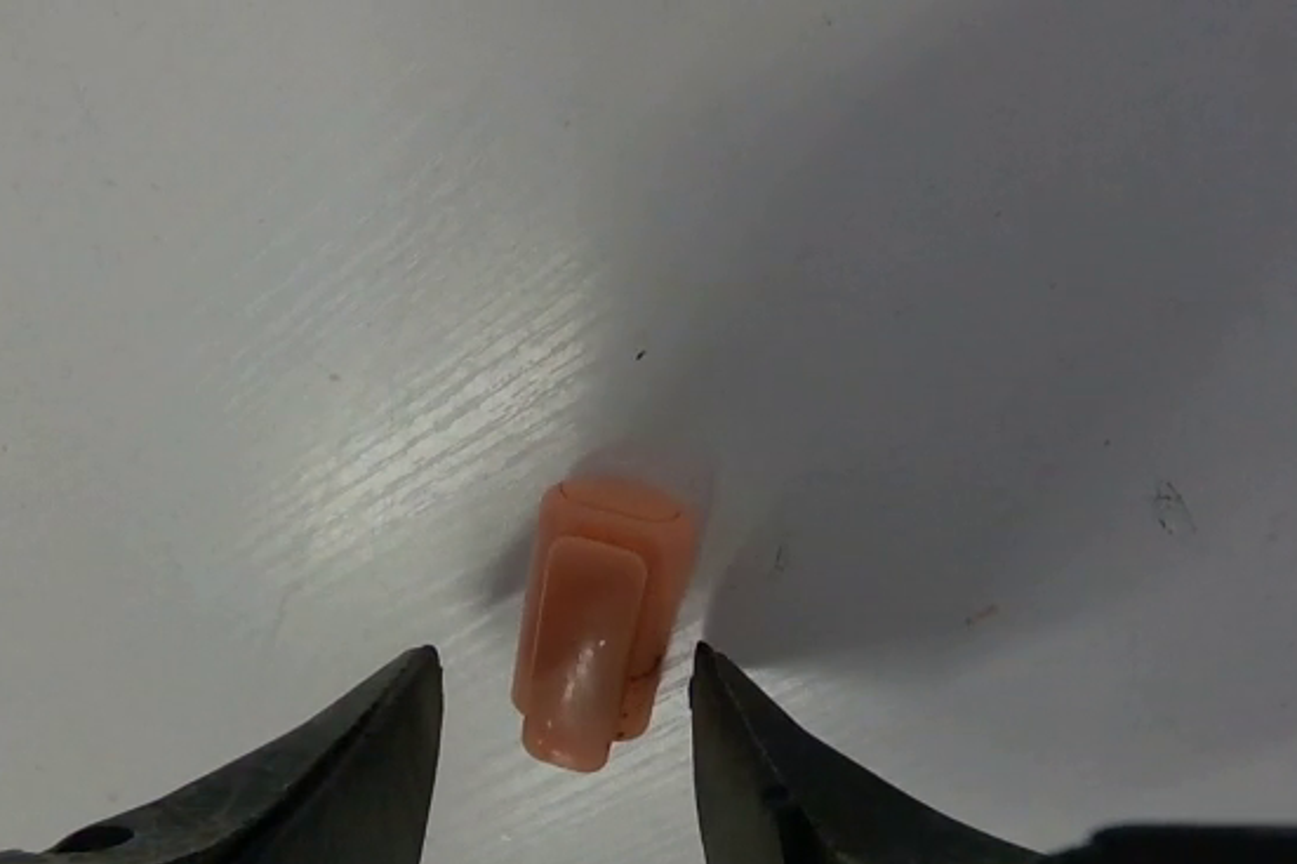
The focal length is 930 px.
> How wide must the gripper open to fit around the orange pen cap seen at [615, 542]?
I'd put it at 0.9 in.
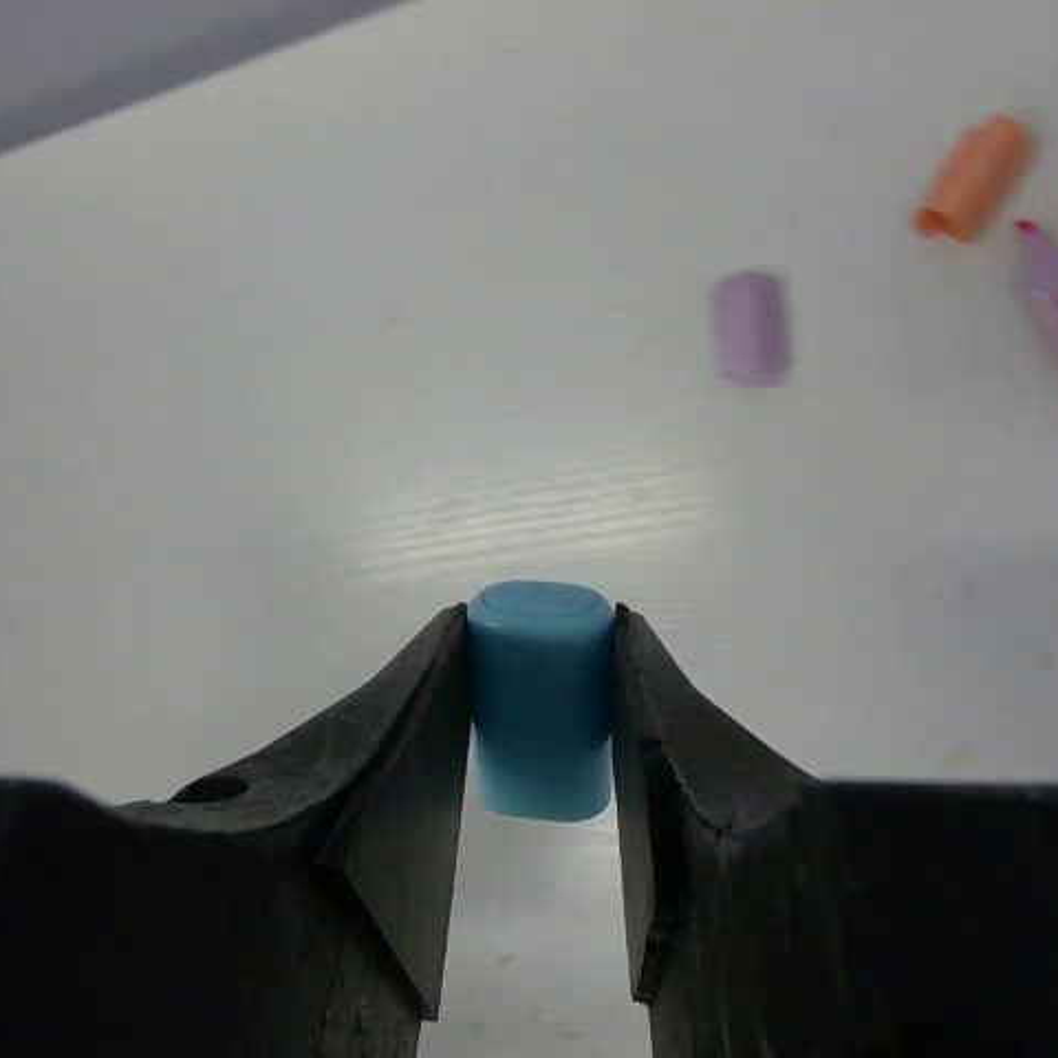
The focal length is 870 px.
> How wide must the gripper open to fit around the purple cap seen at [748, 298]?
I'd put it at 1.2 in.
